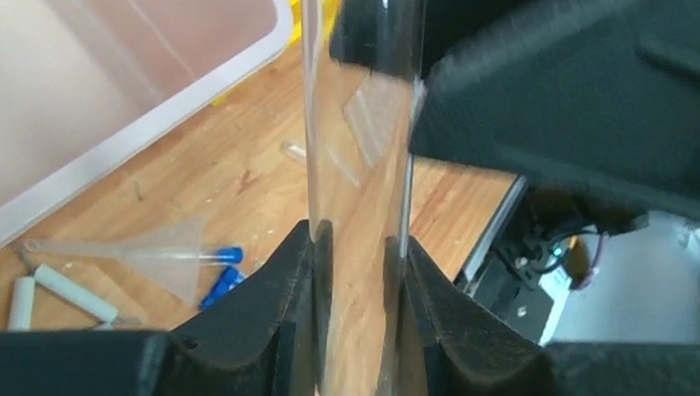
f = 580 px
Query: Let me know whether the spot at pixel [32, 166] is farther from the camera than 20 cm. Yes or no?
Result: Yes.
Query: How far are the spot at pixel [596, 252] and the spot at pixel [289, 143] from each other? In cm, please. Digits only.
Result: 42.6
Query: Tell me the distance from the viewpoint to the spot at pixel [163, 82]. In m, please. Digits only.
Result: 0.421
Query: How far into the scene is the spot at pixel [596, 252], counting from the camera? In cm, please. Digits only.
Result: 70.6
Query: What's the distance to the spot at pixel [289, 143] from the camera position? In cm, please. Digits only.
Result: 49.7
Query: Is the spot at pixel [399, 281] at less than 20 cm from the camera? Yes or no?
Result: Yes.
